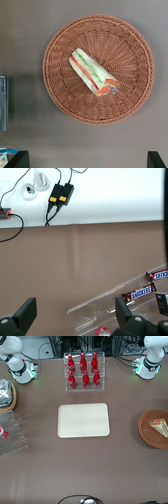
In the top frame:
> is the round reddish-brown basket @ [130, 46] thinner than 620 millimetres across
yep
> How wide is the sandwich @ [92, 73] from the gripper's point of view? Give it in mm. Digits only.
57
> how long is the sandwich @ [92, 73] actually, not in the image
Give it in mm. Digits only.
157
> How far is the round reddish-brown basket @ [130, 46] from the sandwich @ [92, 73]? Give it in mm. Digits only.
139
> How far off is the sandwich @ [92, 73] from whoever took this picture? Give it in mm. Digits only.
480
